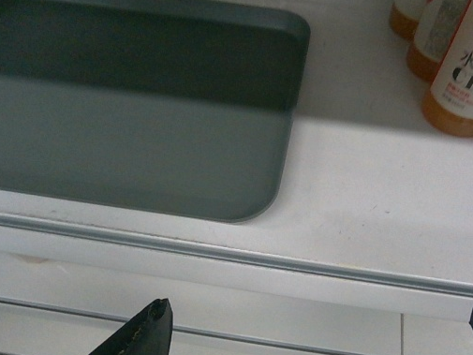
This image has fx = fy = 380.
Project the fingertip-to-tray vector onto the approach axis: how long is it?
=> 24.7 cm
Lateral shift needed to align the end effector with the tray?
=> 12.7 cm left
